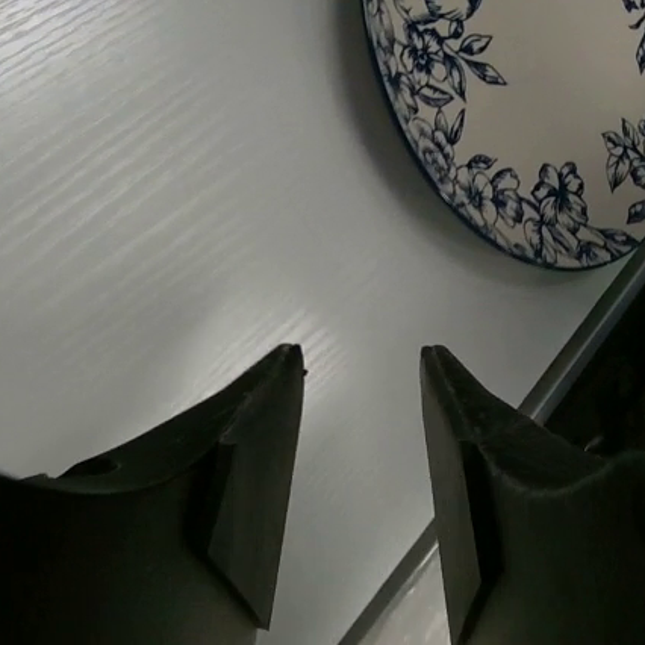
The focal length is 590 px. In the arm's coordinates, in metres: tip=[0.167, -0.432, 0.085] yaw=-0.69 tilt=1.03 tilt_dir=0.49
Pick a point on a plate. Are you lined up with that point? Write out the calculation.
Plate: pixel (539, 47)
Where the gripper would land, going straight down: (258, 341)
Offset right in the picture ≈ 0.132 m
Offset up in the picture ≈ 0.131 m
Picture right, in the arm's axes = (cos(yaw), sin(yaw)) = (cos(-0.69), sin(-0.69)) = (0.771, -0.637)
Picture up, in the arm's axes = (-sin(yaw), cos(yaw)) = (0.637, 0.771)
Move = offset right * picture right + offset up * picture up = 0.132 * (0.771, -0.637) + 0.131 * (0.637, 0.771) = (0.185, 0.017) m
Goal = tip + move = (0.167, -0.432) + (0.185, 0.017) = (0.352, -0.415) m
Length of the move = sqrt(0.185^2 + 0.017^2) = 0.186 m
Lined up (within 0.02 m)? 0.186 >= 0.02, so no
